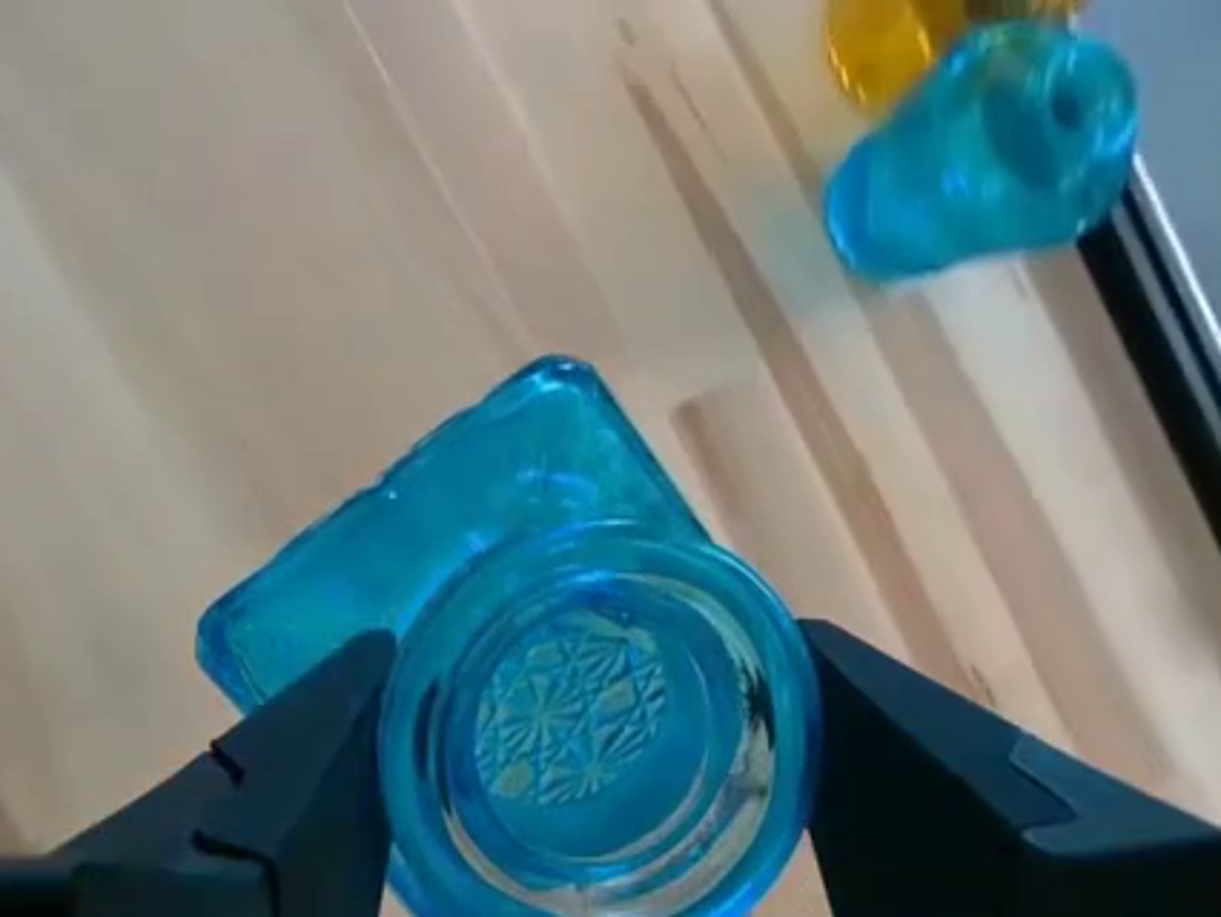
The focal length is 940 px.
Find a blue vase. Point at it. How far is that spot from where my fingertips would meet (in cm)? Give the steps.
Where the fingertips would meet: at (588, 670), depth ~ 10.9 cm
Blue vase: at (987, 170), depth ~ 27.3 cm
Forward = object depth - fingertip depth = 27.3 - 10.9 = 16.4 cm
Right of the fingertips ~ 13.4 cm
Down from the fingertips ~ -11.9 cm
Total distance = sqrt(forward**2 + right**2 + down**2) = sqrt(16.4**2 + 13.4**2 + (-11.9)**2) = 24.3 cm
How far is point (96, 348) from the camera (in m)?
0.264
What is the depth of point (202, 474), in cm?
26.9
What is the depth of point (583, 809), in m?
0.093
